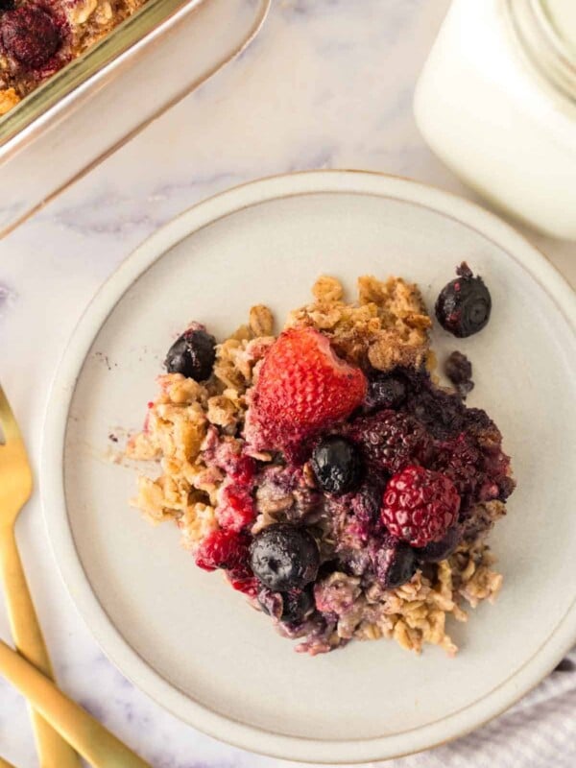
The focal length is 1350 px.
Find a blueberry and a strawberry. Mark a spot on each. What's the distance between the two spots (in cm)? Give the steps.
Blueberry: at (464, 304), depth ≈ 38.8 cm
Strawberry: at (301, 390), depth ≈ 35.5 cm
Gap in the image plane ≈ 5.3 cm
Depth gap = 38.8 - 35.5 = 3.3 cm
Straight-line distance = √(gap in the image plane² + depth gap²) = √(5.3² + 3.3²) = 6.2 cm
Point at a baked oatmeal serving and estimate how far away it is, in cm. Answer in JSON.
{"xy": [334, 466], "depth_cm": 35.4}
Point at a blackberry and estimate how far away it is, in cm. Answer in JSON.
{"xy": [390, 441], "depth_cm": 35.7}
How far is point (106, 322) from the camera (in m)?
0.399
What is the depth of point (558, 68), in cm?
33.3
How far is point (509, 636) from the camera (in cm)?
39.7
